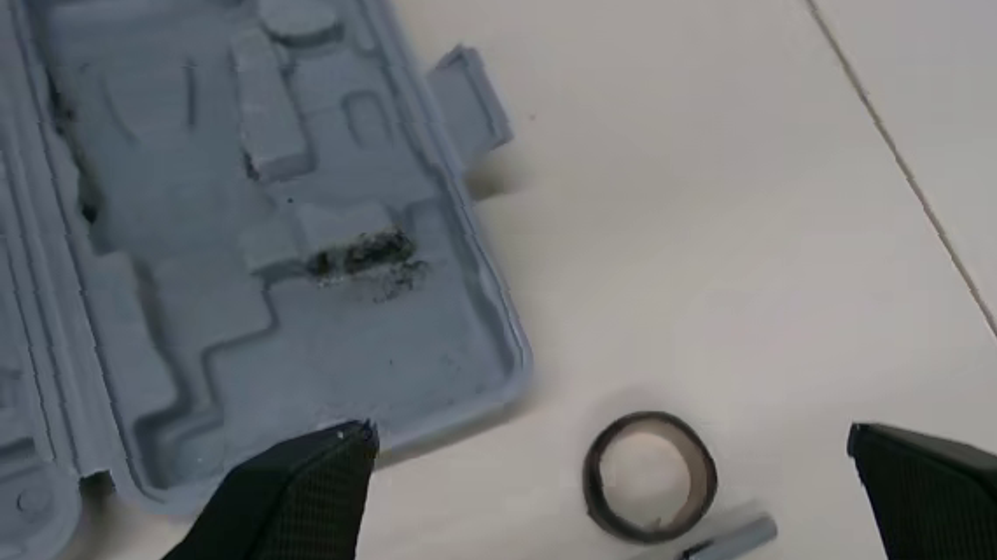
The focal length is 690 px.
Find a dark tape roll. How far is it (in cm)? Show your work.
Position in the image: (662, 426)
Edge pixels: (601, 432), (694, 525)
Apparent size = sqrt((694 - 601)^2 + (525 - 432)^2) = 132 px
True size ≈ 4.1 cm
Depth = focal length * true size / apparent size = 690 * 4.1 / 132 = 21.4 cm
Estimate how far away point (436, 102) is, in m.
0.23
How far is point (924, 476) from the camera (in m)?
0.09
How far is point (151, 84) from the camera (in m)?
0.23
